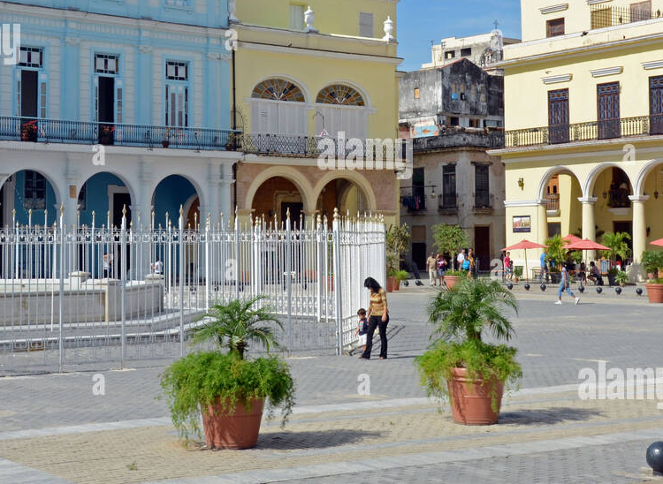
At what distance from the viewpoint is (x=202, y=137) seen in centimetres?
4047

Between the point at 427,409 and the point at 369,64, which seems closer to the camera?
the point at 427,409

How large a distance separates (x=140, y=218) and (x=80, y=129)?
348 cm

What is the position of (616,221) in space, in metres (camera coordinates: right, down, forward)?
(11.85, -0.86, 47.71)

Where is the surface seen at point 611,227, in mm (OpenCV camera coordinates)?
(11650, -604, 47818)

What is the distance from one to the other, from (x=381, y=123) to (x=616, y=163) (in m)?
9.21

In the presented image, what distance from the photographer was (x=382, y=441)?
10.6m

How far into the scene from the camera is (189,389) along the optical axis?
32.9ft

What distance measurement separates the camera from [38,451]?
10108 millimetres

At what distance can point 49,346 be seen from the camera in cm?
1828

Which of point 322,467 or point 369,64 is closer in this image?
point 322,467

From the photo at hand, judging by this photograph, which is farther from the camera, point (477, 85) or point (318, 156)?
point (477, 85)

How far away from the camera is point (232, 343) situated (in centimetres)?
1047

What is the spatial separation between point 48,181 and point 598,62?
2134 centimetres

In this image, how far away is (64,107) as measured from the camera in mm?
37596

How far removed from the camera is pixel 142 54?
3942cm

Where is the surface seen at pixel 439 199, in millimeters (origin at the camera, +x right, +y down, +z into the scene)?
(5190, -2055, 55209)

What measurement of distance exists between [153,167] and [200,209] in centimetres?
257

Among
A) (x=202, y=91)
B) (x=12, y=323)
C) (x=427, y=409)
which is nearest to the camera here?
(x=427, y=409)

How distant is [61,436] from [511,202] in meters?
38.7

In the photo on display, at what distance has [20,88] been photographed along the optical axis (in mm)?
36798

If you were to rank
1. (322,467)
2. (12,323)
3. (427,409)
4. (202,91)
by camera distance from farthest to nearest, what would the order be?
(202,91)
(12,323)
(427,409)
(322,467)

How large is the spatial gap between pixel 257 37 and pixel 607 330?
22.6m
